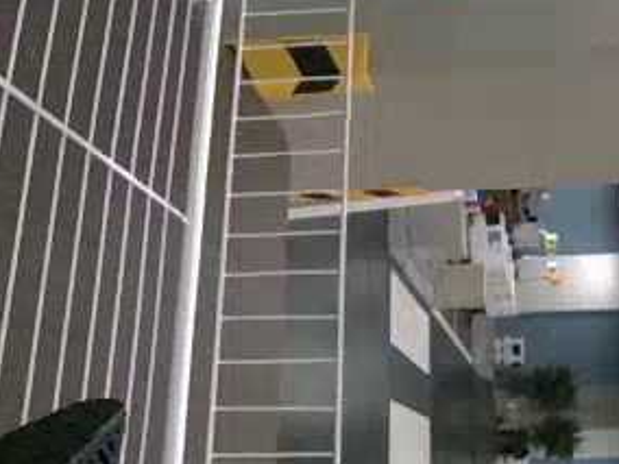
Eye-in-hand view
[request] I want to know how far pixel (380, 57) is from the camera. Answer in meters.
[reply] 1.726 meters
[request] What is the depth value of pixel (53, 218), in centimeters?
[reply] 74.9 centimeters
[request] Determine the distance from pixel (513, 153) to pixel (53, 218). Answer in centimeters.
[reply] 153.6 centimeters
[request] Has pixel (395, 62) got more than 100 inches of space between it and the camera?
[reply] nope
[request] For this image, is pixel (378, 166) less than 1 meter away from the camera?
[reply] nope
